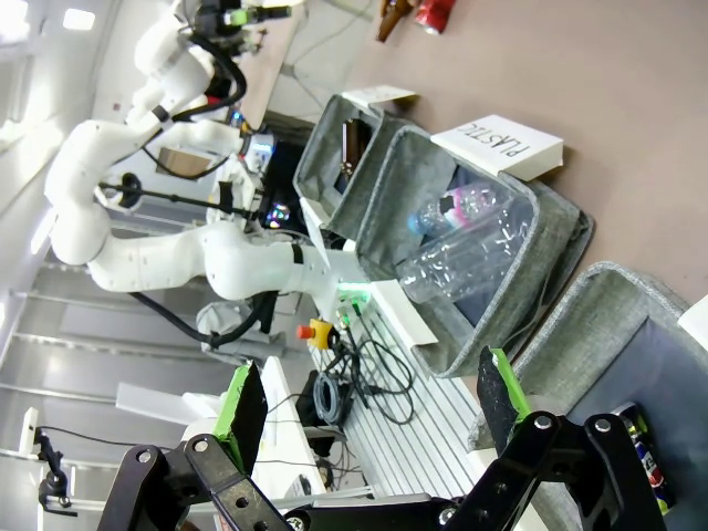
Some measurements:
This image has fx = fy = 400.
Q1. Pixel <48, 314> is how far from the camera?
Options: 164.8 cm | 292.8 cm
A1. 292.8 cm

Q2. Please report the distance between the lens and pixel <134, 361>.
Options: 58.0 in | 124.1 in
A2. 124.1 in

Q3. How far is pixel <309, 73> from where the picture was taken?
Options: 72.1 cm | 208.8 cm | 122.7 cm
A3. 208.8 cm

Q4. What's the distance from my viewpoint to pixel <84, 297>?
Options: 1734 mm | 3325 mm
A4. 3325 mm

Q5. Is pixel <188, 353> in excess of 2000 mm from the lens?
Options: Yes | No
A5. Yes

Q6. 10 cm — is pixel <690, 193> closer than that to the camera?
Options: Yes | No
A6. No

